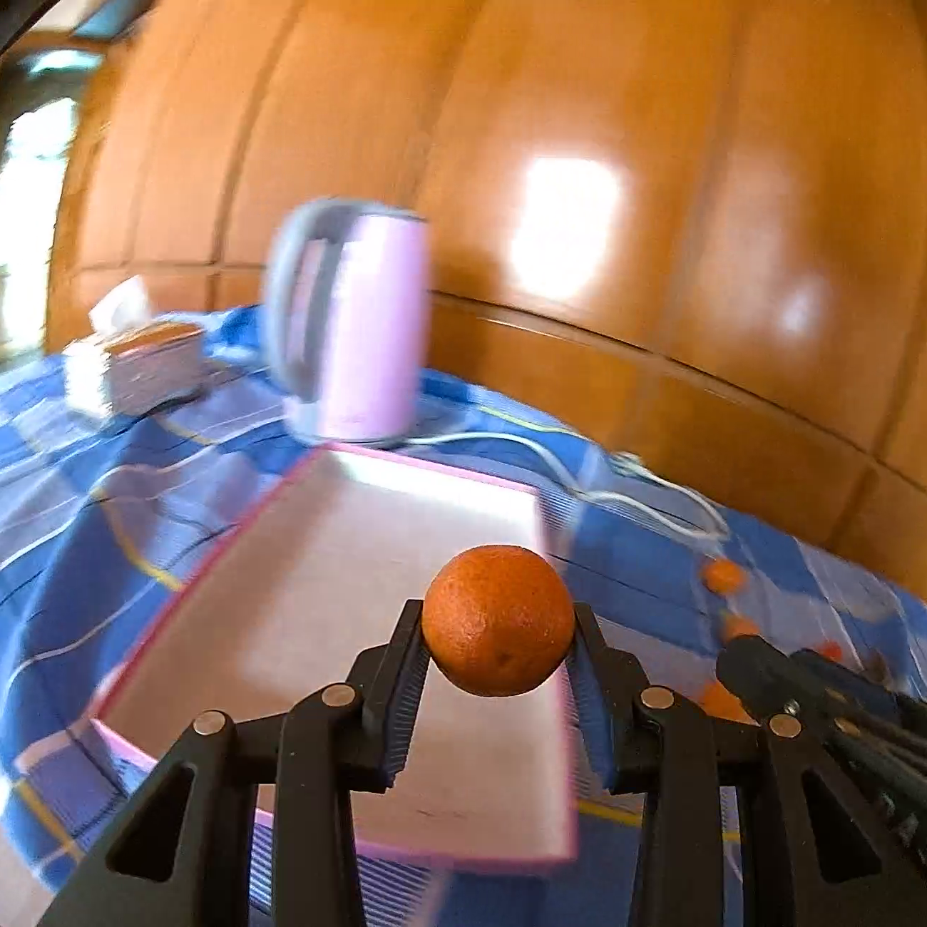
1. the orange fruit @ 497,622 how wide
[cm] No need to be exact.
4 centimetres
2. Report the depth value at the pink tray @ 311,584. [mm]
248 millimetres
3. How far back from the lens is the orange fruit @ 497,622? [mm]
95 millimetres
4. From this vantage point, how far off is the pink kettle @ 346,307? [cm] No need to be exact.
35 centimetres
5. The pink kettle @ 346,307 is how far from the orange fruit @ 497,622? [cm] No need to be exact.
35 centimetres
